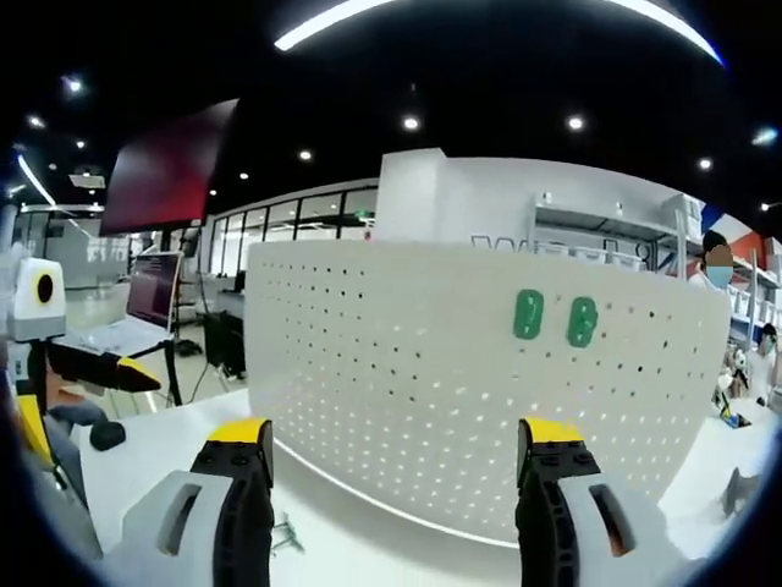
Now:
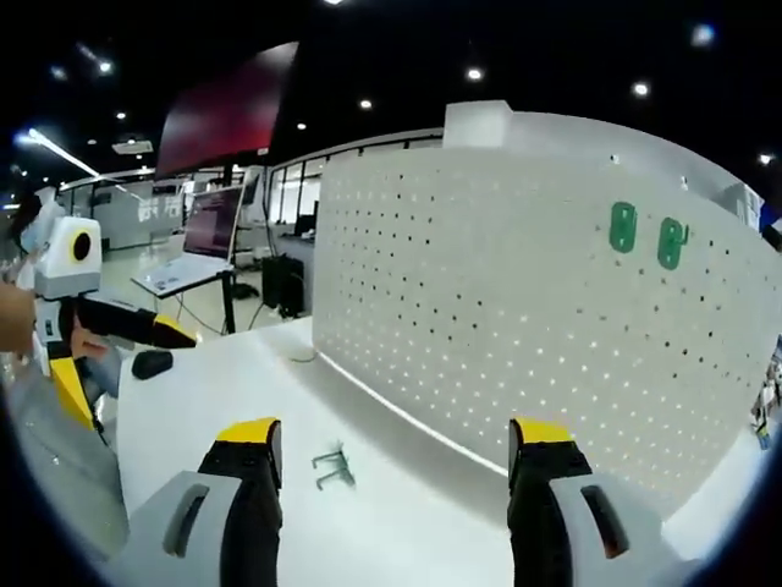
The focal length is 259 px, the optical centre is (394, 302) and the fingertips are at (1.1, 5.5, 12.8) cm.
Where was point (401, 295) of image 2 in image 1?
[337, 370]
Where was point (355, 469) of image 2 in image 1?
[303, 537]
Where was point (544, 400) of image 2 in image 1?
[492, 459]
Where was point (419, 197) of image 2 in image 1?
[349, 275]
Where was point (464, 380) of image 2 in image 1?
[408, 448]
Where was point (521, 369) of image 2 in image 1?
[462, 436]
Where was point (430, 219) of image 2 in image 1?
[360, 296]
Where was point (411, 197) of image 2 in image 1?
[341, 275]
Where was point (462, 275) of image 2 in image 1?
[394, 352]
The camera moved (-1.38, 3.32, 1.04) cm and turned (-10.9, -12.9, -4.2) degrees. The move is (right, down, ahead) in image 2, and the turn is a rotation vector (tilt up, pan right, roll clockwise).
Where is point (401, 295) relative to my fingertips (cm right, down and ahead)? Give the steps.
Same point in image 1: (337, 370)
Lens distortion: too large to triangulate
Depth ~ 33.2 cm
Right of the camera = (x - centre x) * depth / focal length = (401 - 394) * 33.2 / 259 = 0.9 cm
Down from the camera = (y - centre y) * depth / focal length = (295 - 302) * 33.2 / 259 = -0.9 cm
Offset = (right, down, depth) - fingertips = (0.9, -0.9, 33.2) - (1.1, 5.5, 12.8) = (-0.2, -6.4, 20.4) cm
Between the fingers? no
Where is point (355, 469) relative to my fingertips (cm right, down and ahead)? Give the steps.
Same point in image 1: (303, 537)
Lens distortion: too large to triangulate
Depth ~ 26.1 cm
Right of the camera ~ -4.6 cm
Down from the camera ~ 19.9 cm
Offset = (right, down, depth) - fingertips = (-4.6, 19.9, 26.1) - (1.1, 5.5, 12.8) = (-5.7, 14.4, 13.3) cm
Between the fingers? no
